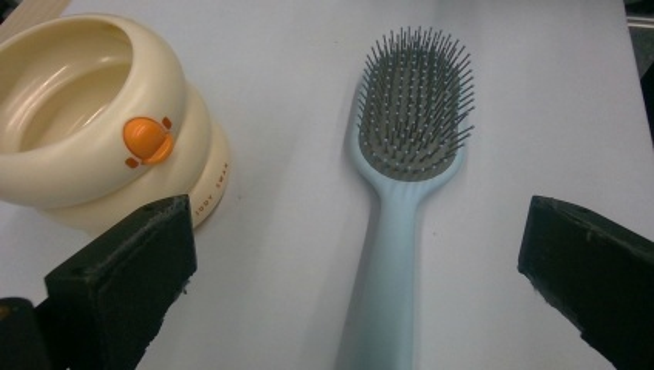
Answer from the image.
Where along the depth axis is pixel (56,144), counting from the camera? Give it in mm. Format: JSON

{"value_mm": 127}

How far does the camera sit from the brush near (414,139)? Give it in mm. Format: JSON

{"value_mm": 196}

need distance the cup near (93,131) to pixel (301,53)
Give it in mm. Format: JSON

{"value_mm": 184}

What is the distance between the camera and the cup near (93,131)? Give it in mm. Format: JSON

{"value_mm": 130}

Looking from the camera, how much further away is pixel (301,53) than pixel (617,318)? Give it in mm. Format: JSON

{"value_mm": 211}

What is the distance between the camera and pixel (179,23)? Give it in mm. Format: JSON

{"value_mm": 305}

As seen in the photo, which lies farther from the camera: pixel (90,144) or pixel (437,114)? Format: JSON

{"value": "pixel (437,114)"}

Work out how far pixel (242,275) is from the camera's viewpoint. Give it in mm. Format: JSON

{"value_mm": 199}

